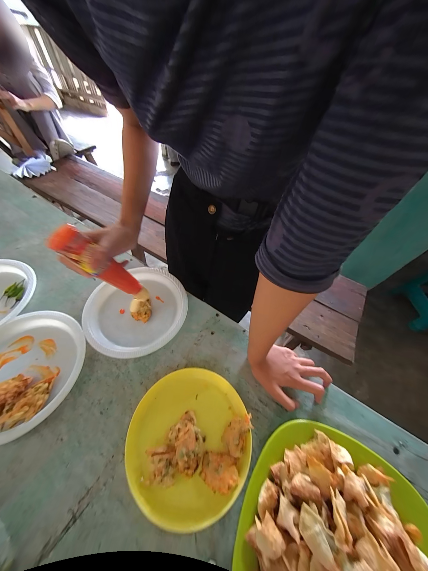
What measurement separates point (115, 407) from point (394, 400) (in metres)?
1.599

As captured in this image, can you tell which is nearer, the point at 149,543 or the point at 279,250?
the point at 279,250

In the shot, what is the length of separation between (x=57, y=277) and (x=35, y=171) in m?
1.180

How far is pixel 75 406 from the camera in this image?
309 millimetres

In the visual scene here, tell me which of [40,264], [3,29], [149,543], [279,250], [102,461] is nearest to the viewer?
[279,250]

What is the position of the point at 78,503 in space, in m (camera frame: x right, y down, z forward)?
(-0.183, 0.294, 0.252)

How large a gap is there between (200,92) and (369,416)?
1.661 feet

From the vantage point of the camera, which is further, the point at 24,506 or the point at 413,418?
the point at 413,418

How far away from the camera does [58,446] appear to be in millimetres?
283

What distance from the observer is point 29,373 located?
332 mm

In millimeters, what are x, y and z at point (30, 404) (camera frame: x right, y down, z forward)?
(-287, 186, 292)

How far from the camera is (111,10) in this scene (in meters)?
0.128

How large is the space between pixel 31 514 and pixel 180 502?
194 mm

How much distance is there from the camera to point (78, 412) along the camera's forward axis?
30.6cm

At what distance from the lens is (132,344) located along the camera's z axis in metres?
0.366

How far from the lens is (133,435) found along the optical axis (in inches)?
11.07

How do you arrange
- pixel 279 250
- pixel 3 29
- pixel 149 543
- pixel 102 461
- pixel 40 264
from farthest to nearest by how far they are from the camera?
1. pixel 3 29
2. pixel 40 264
3. pixel 102 461
4. pixel 149 543
5. pixel 279 250

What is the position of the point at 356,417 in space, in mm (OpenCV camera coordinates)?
(242, 224, 317)

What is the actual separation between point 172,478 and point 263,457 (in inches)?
5.09

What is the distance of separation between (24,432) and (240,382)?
1.115 ft

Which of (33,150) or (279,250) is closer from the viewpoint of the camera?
(279,250)

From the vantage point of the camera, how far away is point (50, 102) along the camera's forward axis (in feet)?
4.060

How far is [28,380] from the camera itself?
316 mm
